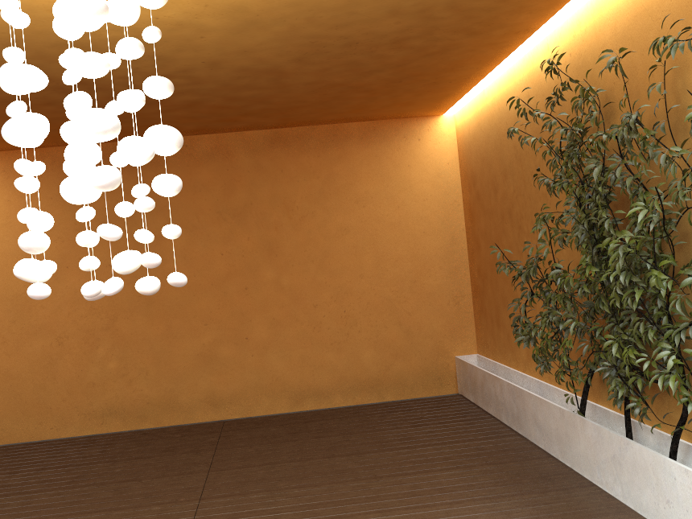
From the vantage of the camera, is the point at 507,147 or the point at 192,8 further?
the point at 507,147

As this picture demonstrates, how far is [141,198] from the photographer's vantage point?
2644 millimetres

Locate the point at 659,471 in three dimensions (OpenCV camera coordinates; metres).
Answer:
(1.60, 1.08, 3.68)

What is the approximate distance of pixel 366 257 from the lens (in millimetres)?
7626

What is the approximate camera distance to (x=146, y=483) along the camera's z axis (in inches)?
209

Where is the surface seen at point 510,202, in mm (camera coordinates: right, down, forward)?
(1428, -496, 6242)

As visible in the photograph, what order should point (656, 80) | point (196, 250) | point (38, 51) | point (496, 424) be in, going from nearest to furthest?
point (656, 80), point (38, 51), point (496, 424), point (196, 250)

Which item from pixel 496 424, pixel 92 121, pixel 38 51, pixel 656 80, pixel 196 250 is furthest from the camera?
pixel 196 250

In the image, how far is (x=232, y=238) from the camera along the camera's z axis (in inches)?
294

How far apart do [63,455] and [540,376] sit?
14.1 feet

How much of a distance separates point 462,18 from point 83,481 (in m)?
4.42

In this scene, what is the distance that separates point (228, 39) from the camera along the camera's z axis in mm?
4502

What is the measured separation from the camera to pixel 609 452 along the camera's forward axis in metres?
4.22

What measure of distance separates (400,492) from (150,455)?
257 cm

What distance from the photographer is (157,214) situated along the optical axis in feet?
24.3

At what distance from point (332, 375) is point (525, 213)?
2829 mm

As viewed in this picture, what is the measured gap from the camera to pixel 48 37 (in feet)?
13.5

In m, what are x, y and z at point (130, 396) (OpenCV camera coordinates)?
(-2.24, 1.42, 7.35)

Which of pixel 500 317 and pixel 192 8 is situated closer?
pixel 192 8

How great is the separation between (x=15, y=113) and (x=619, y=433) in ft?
12.8

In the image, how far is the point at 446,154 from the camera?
7729 millimetres

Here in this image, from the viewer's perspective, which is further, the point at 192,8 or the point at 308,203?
the point at 308,203

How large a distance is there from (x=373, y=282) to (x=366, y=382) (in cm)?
107
